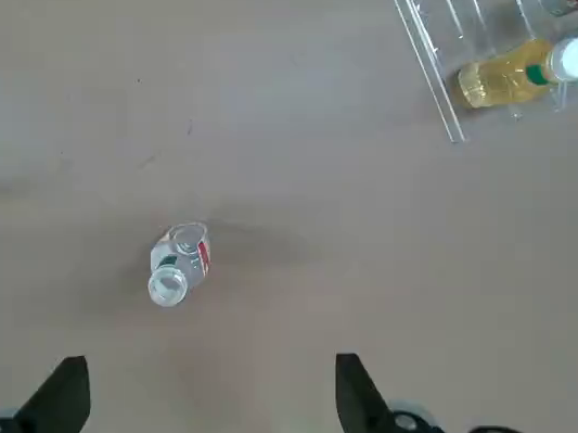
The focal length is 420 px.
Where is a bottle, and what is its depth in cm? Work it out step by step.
Pixel: (515, 77)
Opposite edges: (516, 49), (534, 98)
Size in the image = √((534 - 516)² + (98 - 49)²) = 52 px
Physical size ≈ 6.1 cm
Depth = focal length × physical size / size in the image = 420 × 6.1 / 52 = 49.3 cm
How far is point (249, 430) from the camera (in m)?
0.687
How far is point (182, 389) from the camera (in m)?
0.678
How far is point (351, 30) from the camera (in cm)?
58.1
